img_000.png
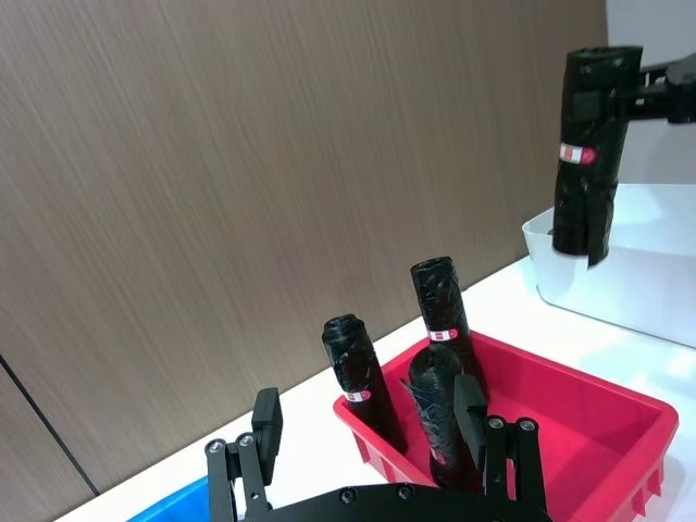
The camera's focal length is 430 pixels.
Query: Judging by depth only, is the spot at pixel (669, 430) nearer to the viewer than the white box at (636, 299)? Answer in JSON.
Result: {"estimate": true}
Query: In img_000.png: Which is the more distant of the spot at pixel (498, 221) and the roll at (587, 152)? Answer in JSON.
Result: {"estimate": "spot at pixel (498, 221)"}
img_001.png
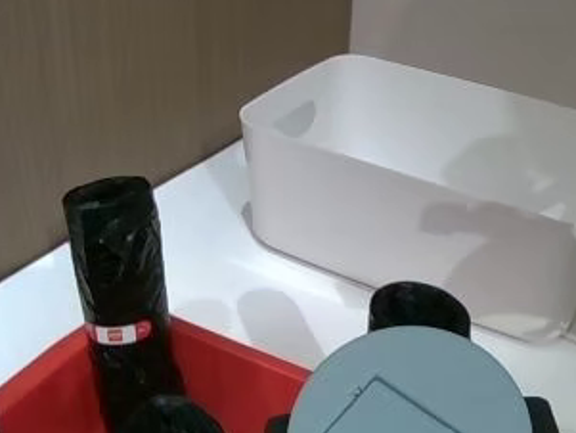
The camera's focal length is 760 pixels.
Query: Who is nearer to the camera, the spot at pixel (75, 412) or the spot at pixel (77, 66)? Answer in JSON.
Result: {"estimate": "spot at pixel (75, 412)"}
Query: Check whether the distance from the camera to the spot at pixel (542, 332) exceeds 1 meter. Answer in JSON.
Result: {"estimate": false}
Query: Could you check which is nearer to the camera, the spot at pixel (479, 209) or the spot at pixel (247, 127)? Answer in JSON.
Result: {"estimate": "spot at pixel (479, 209)"}
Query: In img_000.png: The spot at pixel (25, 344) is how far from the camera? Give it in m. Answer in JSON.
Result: {"estimate_m": 0.452}
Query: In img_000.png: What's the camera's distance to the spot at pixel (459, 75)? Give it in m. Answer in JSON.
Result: {"estimate_m": 0.641}
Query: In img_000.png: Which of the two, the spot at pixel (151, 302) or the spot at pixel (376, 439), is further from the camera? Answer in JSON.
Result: {"estimate": "spot at pixel (151, 302)"}
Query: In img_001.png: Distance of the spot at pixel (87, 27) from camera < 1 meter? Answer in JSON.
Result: {"estimate": true}
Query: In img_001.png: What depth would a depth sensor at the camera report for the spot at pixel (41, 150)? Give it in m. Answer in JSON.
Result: {"estimate_m": 0.597}
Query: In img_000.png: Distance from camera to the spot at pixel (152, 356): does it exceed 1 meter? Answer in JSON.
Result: {"estimate": false}
